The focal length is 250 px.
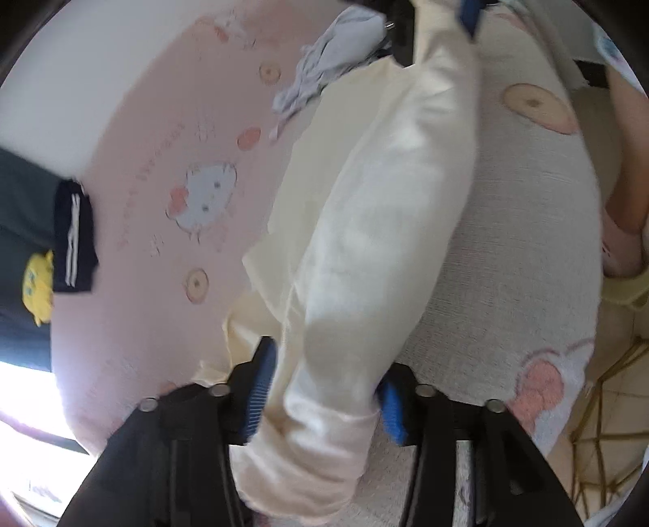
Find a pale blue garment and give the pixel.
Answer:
(324, 68)

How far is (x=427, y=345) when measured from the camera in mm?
163

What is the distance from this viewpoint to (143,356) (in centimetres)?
50.5

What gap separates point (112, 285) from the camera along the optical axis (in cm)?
46.4

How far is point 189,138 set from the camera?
0.44 metres

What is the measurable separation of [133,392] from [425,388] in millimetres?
794

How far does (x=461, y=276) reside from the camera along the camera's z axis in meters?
0.16

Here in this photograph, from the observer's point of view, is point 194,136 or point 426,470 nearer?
point 426,470

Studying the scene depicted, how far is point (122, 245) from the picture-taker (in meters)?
0.45

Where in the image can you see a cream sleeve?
[324,365]

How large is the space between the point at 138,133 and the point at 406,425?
667 mm

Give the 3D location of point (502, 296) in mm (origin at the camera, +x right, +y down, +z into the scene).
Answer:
(117, 14, 131)

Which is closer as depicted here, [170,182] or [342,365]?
[342,365]

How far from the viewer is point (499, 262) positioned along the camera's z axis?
0.14 m

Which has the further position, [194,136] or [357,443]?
[194,136]

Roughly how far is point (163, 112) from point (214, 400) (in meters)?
0.62

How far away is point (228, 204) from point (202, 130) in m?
0.20

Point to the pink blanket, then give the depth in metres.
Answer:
(162, 161), 0.435 metres

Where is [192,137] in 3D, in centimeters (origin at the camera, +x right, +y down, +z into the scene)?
(-28.7, -30.5, 44.1)

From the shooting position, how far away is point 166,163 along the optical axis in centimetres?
44.0
